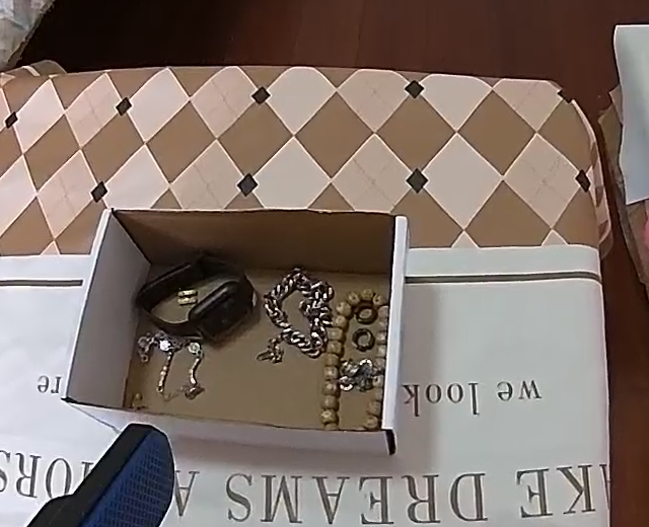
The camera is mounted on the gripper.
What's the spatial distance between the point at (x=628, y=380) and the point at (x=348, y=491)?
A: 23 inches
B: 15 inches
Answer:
A
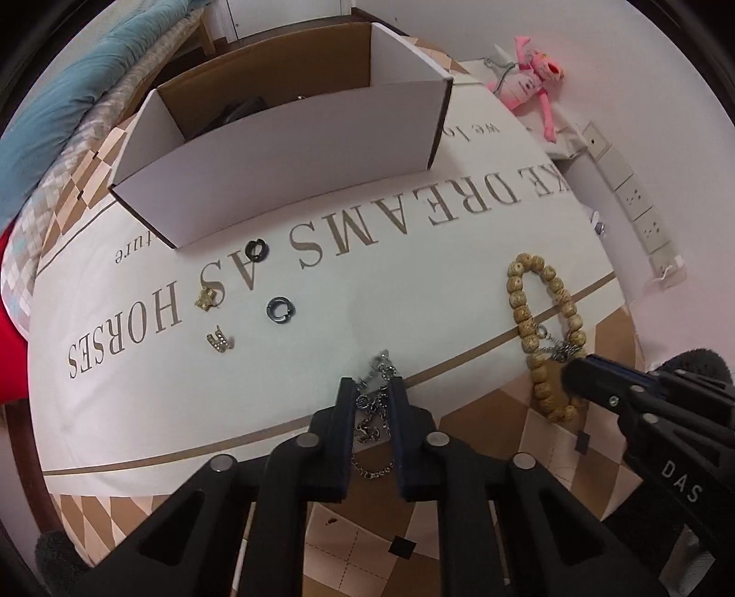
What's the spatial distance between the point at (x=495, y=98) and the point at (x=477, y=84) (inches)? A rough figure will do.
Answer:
1 inch
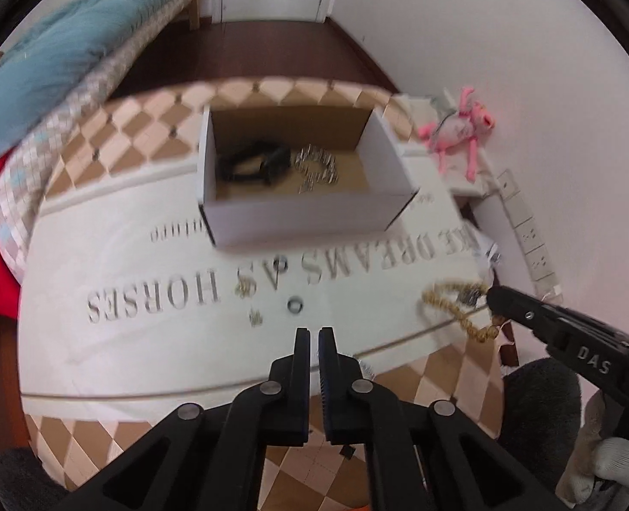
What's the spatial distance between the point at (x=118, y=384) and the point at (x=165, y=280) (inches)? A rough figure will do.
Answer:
4 inches
